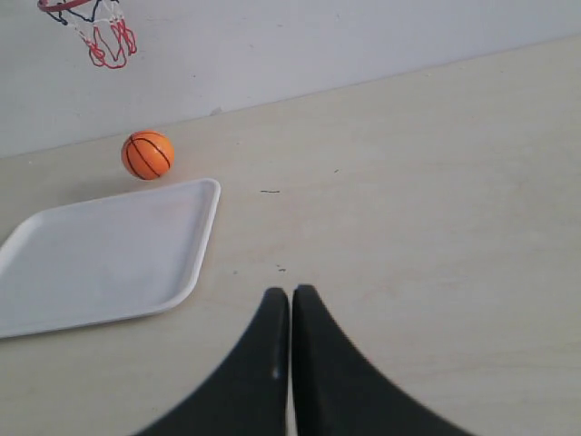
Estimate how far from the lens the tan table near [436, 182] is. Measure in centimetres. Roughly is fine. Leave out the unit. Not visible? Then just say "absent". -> 43
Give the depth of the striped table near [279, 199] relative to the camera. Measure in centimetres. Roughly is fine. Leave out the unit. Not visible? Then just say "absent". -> absent
